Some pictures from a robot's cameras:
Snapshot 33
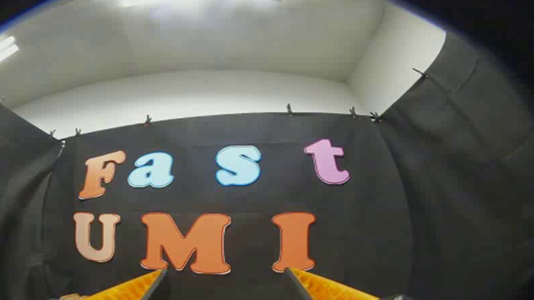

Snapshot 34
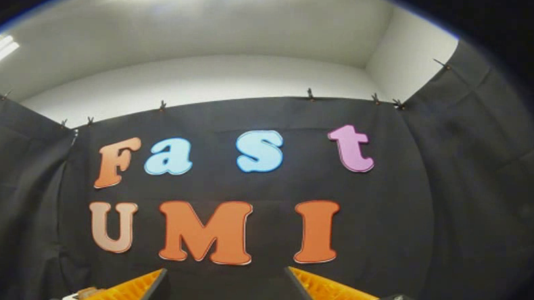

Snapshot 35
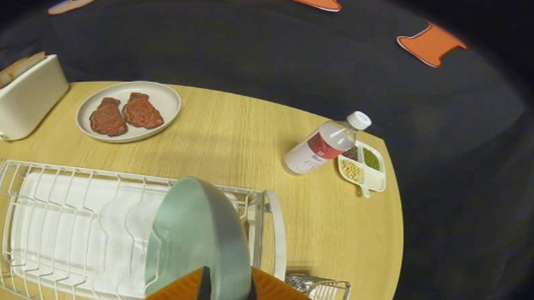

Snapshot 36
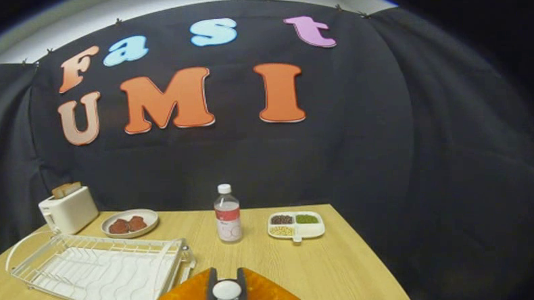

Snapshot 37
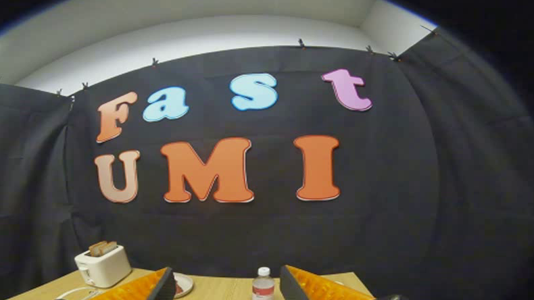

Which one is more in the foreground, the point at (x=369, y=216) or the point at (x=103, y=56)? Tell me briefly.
Going with the point at (x=369, y=216).
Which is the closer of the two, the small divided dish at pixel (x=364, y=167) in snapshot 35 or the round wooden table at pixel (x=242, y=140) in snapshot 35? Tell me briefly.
The round wooden table is nearer the lens.
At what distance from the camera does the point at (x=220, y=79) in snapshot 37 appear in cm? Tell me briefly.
75.2 cm from the camera.
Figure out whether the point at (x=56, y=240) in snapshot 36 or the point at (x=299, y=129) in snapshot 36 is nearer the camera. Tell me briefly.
The point at (x=56, y=240) in snapshot 36, it seems.
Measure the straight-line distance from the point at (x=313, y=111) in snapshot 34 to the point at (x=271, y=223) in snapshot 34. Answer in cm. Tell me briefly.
Around 44.9 cm, point to point.
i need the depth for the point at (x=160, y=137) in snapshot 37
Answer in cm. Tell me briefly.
That's 72.9 cm.
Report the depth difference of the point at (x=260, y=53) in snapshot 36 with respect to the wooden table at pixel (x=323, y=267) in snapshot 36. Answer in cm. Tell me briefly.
It's 27.1 cm farther away.
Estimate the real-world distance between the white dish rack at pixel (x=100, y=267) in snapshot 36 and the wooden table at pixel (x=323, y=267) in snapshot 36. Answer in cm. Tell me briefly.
Around 53.3 cm, point to point.
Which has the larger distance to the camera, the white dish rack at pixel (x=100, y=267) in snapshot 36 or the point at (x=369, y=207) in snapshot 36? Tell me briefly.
The point at (x=369, y=207) in snapshot 36, I'd say.
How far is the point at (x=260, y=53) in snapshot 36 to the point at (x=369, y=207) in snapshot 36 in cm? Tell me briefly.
That's roughly 72.6 cm.
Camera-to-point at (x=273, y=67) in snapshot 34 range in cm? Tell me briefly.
I'd say 136.9 cm.
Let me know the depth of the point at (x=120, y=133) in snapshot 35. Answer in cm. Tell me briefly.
Its depth is about 32.1 cm.
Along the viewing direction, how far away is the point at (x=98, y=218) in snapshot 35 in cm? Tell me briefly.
24.0 cm, roughly.
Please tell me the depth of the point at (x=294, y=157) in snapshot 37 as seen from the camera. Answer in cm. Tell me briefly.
Roughly 71.3 cm from the viewpoint.
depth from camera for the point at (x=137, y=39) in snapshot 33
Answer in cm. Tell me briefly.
Maybe 126.2 cm.
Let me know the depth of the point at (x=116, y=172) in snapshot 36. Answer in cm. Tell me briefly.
Estimated at 67.5 cm.
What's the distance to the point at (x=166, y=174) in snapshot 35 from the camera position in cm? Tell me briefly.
Maybe 32.7 cm.
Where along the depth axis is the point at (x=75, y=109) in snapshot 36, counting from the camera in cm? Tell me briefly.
Roughly 61.1 cm from the viewpoint.
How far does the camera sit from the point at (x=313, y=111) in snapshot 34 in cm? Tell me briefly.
Close to 81.0 cm.
